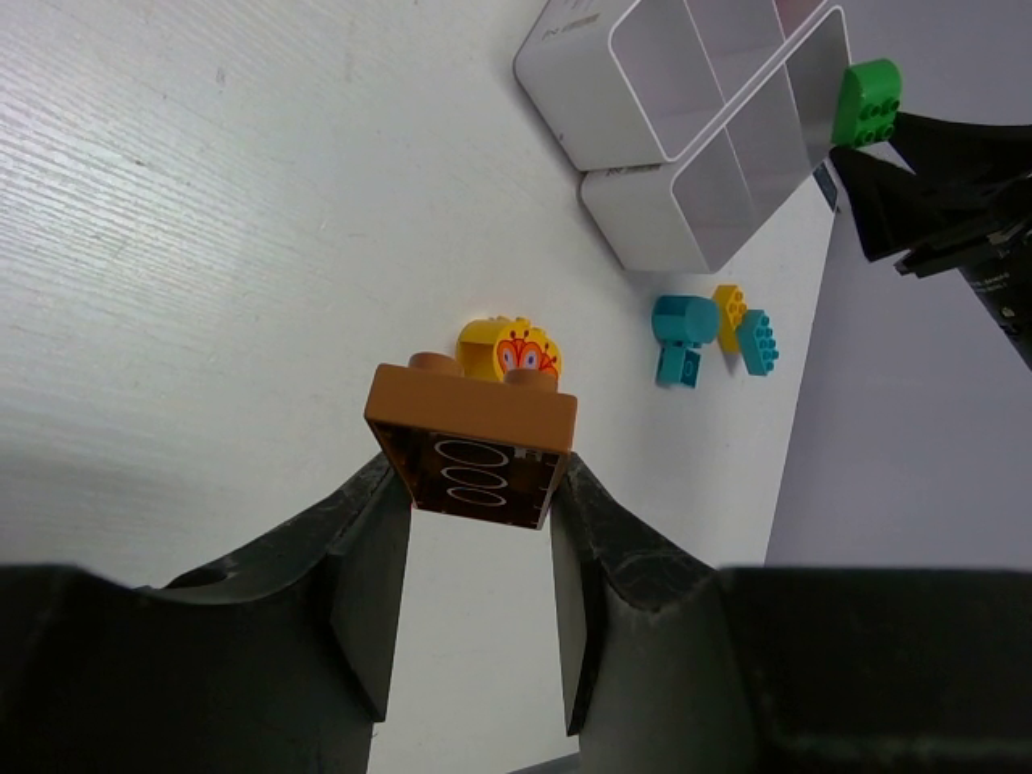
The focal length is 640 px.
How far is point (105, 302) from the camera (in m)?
0.238
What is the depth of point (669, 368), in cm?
54.2
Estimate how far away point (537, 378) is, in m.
0.103
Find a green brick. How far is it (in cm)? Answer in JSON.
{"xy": [869, 100], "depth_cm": 39.2}
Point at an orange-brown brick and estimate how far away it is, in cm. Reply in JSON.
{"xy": [471, 444], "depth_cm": 10.0}
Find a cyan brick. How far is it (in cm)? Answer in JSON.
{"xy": [686, 337], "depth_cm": 52.2}
